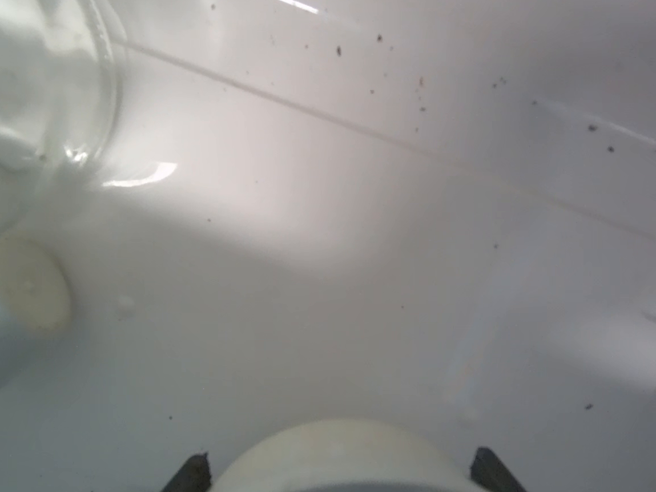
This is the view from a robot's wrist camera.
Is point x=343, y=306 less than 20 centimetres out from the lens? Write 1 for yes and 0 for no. 1
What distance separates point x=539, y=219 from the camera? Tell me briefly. That's 10.4 centimetres.
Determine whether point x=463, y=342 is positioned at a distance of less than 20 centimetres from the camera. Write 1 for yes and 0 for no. 1
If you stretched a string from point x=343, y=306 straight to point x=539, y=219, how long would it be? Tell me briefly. The distance is about 5.8 centimetres.
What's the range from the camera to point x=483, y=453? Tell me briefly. Estimated at 8.9 centimetres.
